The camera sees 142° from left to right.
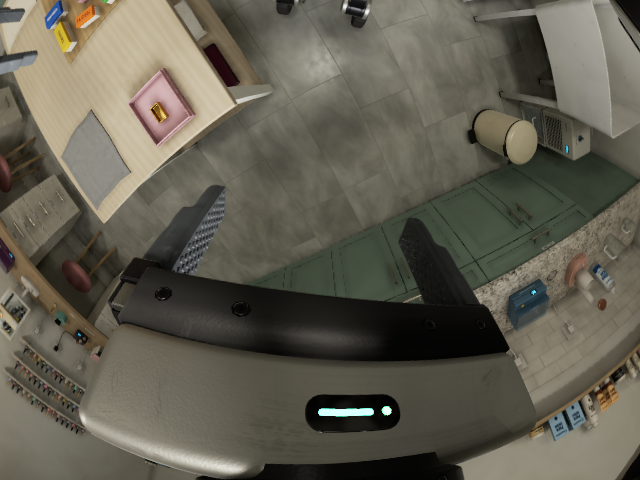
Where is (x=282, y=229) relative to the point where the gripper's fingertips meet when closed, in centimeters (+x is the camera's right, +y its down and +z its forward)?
(-24.7, -5.5, 154.3)

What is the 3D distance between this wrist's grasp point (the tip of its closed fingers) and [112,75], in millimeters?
729

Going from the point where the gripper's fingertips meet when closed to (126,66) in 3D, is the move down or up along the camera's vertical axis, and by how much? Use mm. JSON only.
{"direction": "up", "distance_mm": 422}

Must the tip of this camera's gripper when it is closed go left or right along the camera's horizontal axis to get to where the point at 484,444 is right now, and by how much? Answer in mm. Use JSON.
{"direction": "right", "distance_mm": 38}

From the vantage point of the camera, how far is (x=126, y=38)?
0.37 m

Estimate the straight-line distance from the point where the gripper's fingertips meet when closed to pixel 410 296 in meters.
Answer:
1.04

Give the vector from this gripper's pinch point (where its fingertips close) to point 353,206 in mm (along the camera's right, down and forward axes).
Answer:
(213, -197, 1459)

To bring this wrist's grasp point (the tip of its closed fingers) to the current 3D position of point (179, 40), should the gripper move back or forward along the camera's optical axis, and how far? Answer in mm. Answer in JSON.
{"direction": "forward", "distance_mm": 250}

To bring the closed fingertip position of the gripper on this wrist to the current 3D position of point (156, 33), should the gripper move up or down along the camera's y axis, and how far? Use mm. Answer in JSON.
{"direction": "up", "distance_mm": 473}

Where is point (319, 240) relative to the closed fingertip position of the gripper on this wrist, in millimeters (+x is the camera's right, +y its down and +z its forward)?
(-2, 18, 1601)

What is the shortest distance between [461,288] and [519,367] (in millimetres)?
1371

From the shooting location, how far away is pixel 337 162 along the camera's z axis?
4.737 ft

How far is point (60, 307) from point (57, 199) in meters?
0.81

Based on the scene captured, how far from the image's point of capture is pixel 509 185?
122.2cm

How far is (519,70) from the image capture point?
1.04 m

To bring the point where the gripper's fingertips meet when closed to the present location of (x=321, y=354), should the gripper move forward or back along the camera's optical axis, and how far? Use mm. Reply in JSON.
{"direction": "back", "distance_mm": 99}

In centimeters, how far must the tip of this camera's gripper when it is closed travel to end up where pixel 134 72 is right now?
67.0

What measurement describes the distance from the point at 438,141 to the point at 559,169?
84.9cm

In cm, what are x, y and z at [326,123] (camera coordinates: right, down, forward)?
(3.6, -63.7, 131.1)

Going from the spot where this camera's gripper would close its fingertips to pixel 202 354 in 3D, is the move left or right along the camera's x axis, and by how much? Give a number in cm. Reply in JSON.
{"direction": "left", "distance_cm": 2.3}
